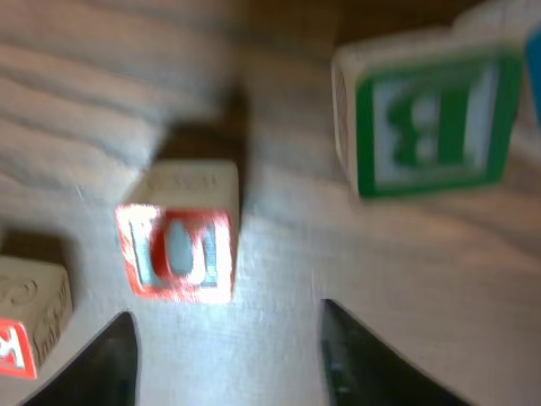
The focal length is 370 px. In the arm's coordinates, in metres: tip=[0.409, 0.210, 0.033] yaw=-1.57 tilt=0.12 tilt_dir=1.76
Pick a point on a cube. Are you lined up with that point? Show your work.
Cube: at (7, 317)
Where the gripper would land: (221, 306)
Offset right in the picture ~ -0.072 m
Offset up in the picture ~ -0.015 m
Picture right, in the arm's axes = (cos(yaw), sin(yaw)) = (cos(-1.57), sin(-1.57)) = (0.001, -1.000)
Picture up, in the arm's axes = (-sin(yaw), cos(yaw)) = (1.000, 0.001)
Move = offset right * picture right + offset up * picture up = -0.072 * (0.001, -1.000) + (-0.015) * (1.000, 0.001) = (-0.015, 0.072) m
Target = tip + move = (0.409, 0.210) + (-0.015, 0.072) = (0.394, 0.282) m
Length of the move = sqrt((-0.015)**2 + 0.072**2) = 0.074 m
Lined up (within 0.02 m)? 0.074 >= 0.02, so no
